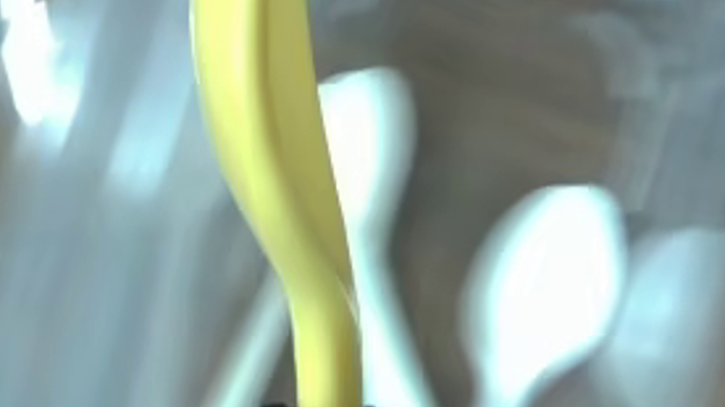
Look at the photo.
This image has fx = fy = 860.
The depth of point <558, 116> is 0.284 meters.
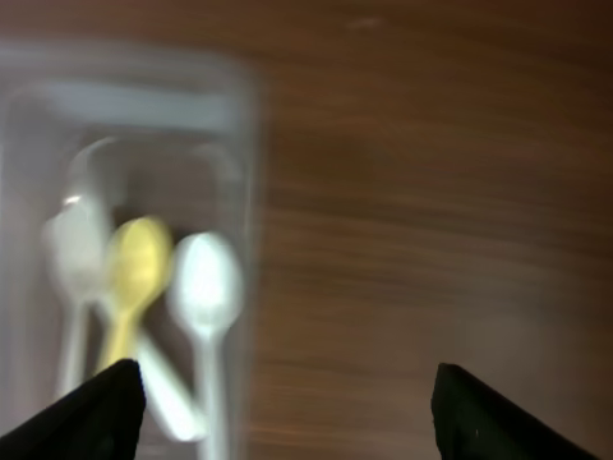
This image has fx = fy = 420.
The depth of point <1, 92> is 0.253 meters.
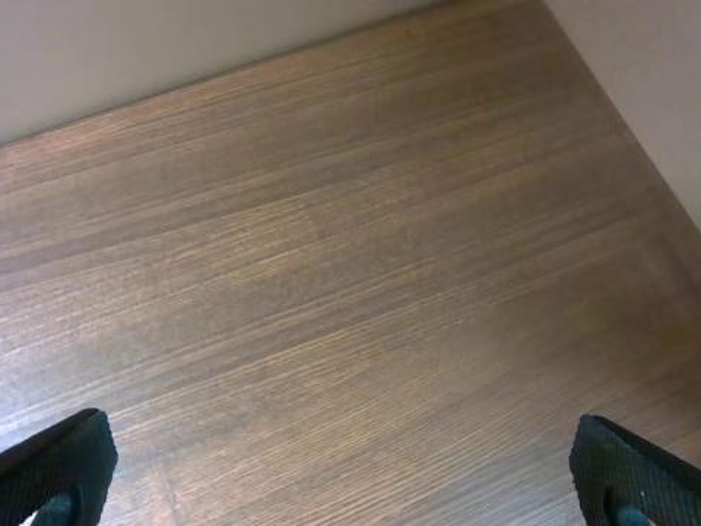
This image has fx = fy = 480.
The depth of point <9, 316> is 0.346 meters.
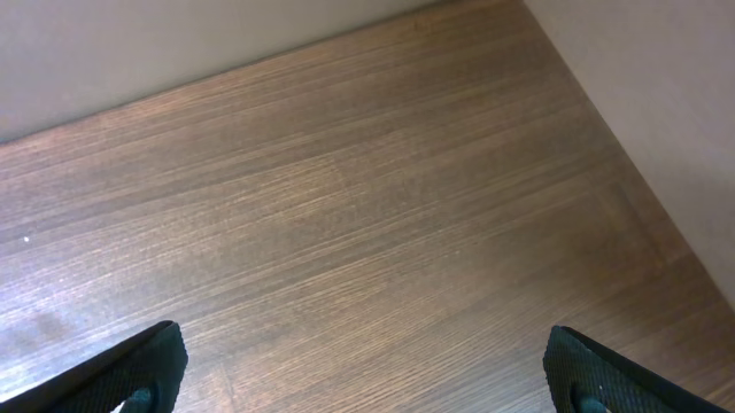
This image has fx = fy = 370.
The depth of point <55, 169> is 0.369 meters.
